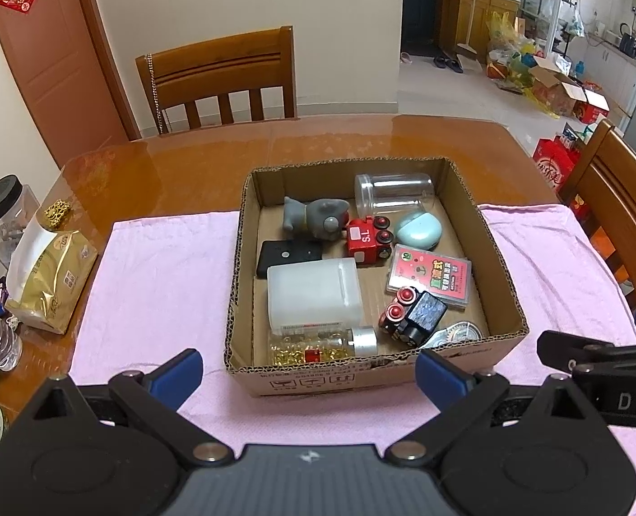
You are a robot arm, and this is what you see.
Query: Find the depth of the black toy located at (412, 315). Roughly is fine. Don't use digits.
Result: Twenty-nine centimetres.
Query: Find the depth of the shallow cardboard box located at (496, 259). Roughly is fine. Don't use digits.
Result: Twenty-nine centimetres.
Query: Find the depth of the red toy train located at (365, 240). Roughly is fine. Don't use digits.
Result: Thirty-five centimetres.
Query: Find the depth of the gold packet located at (49, 280). Roughly is fine. Don't use digits.
Result: Thirty-one centimetres.
Query: Find the depth of the point at (267, 415). Roughly is fine. Don't use digits.
Result: Twenty-eight centimetres.
Query: Find the depth of the pink cloth located at (155, 285). Roughly is fine. Don't use digits.
Result: Thirty-seven centimetres.
